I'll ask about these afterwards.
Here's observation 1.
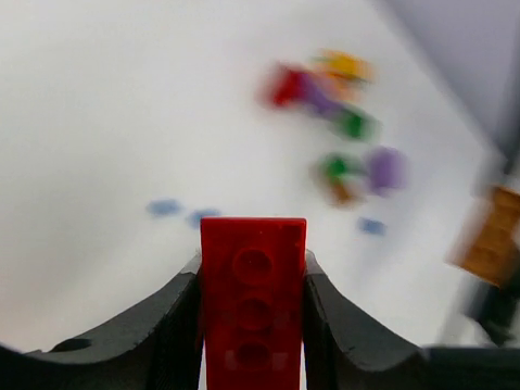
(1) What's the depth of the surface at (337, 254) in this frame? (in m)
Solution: 0.512 m
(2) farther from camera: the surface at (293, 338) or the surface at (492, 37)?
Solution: the surface at (492, 37)
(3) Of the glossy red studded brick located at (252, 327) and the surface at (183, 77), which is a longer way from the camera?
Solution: the surface at (183, 77)
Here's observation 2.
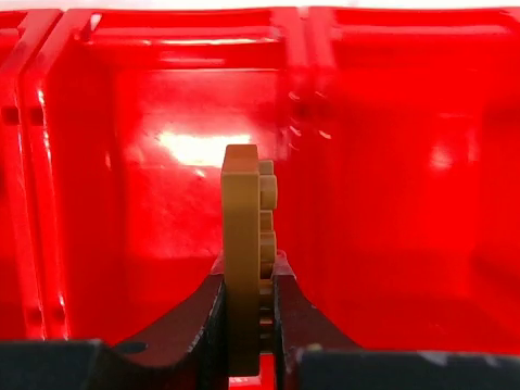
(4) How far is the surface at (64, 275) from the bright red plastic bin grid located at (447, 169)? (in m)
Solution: 0.219 m
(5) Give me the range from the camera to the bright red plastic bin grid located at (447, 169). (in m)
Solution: 0.256 m
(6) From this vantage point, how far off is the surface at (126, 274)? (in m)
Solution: 0.258 m
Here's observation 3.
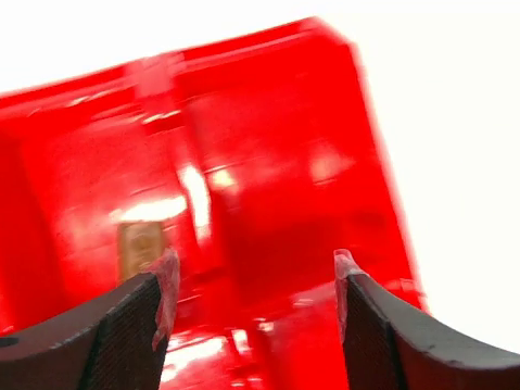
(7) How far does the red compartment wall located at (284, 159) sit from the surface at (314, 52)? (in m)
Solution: 0.080 m
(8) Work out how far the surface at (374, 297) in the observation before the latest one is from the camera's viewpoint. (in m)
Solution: 0.267 m
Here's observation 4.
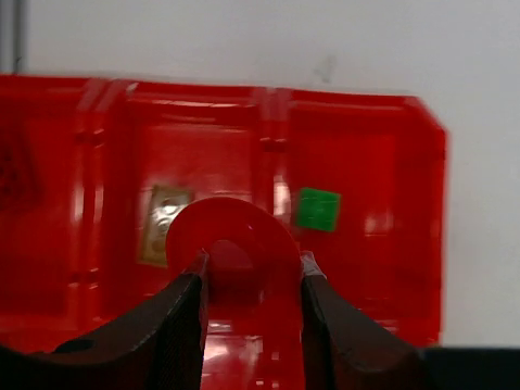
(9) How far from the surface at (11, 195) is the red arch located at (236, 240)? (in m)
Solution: 0.266 m
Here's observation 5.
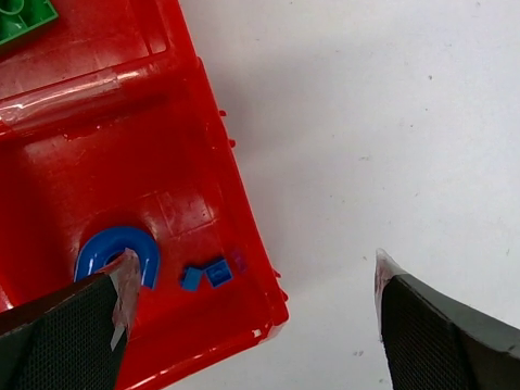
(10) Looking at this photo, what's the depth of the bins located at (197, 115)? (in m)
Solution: 0.192 m
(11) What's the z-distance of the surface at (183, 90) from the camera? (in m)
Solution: 0.187 m
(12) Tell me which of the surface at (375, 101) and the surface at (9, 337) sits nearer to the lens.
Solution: the surface at (9, 337)
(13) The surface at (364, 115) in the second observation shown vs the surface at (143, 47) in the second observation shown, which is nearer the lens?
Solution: the surface at (143, 47) in the second observation shown
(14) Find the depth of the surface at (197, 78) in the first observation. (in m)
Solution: 0.502 m
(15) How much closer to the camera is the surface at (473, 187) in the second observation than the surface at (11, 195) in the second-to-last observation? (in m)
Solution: 0.079 m
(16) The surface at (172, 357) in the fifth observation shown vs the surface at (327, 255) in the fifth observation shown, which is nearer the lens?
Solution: the surface at (172, 357) in the fifth observation shown
